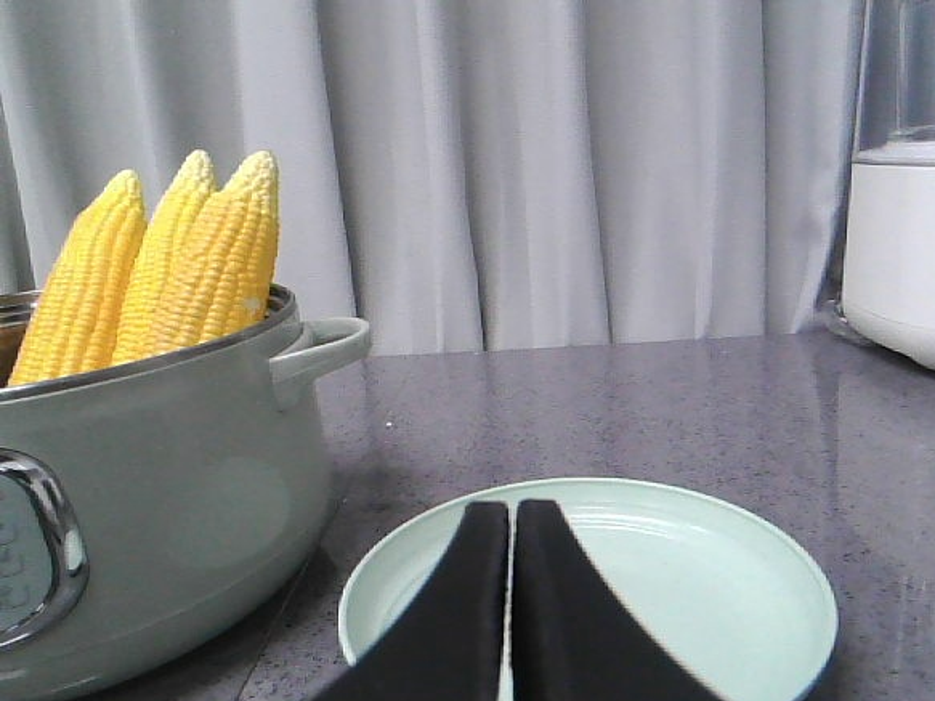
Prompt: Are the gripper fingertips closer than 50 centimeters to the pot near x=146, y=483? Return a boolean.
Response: True

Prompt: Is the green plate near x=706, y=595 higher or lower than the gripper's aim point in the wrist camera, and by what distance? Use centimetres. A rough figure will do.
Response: Down 15 centimeters.

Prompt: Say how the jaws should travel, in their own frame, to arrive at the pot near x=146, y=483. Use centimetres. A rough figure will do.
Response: Left 13 centimeters / down 8 centimeters / forward 16 centimeters.

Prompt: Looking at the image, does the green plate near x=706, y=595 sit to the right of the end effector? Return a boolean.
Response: True

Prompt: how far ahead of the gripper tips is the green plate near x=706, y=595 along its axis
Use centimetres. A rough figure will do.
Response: 18 centimeters.

